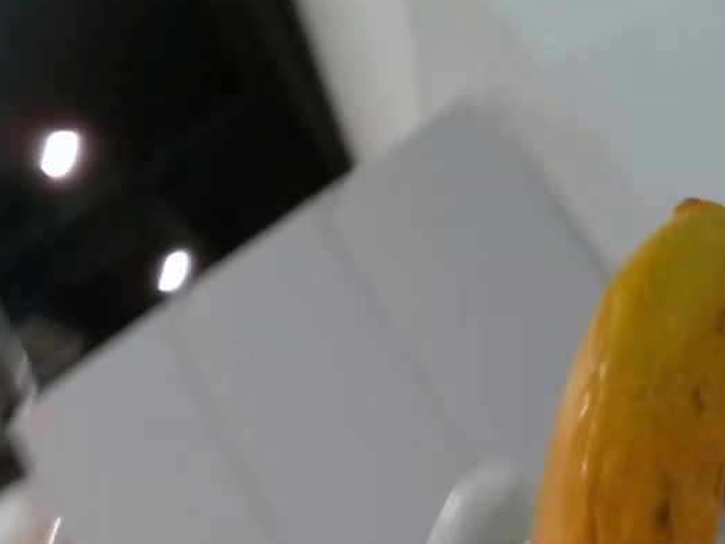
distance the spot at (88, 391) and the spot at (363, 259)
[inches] ~22.6 in
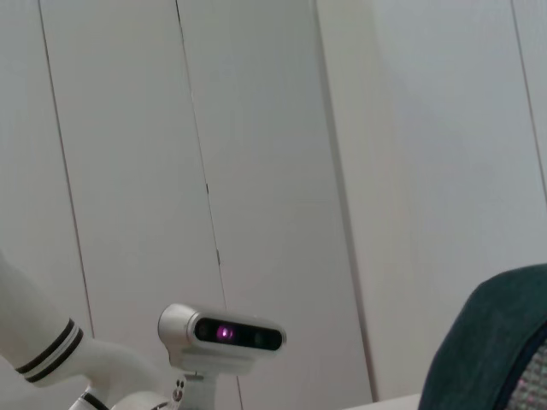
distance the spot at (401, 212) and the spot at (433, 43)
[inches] ~12.7 in
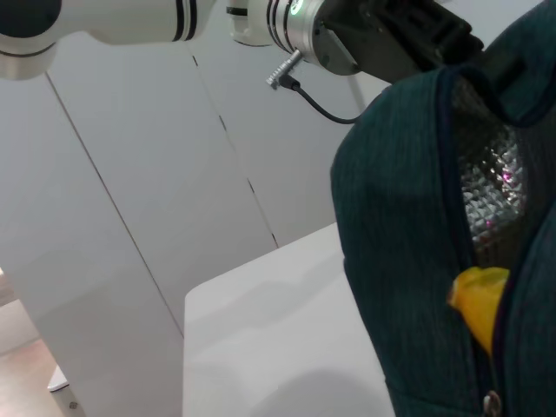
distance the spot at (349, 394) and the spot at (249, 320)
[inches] ~8.0 in
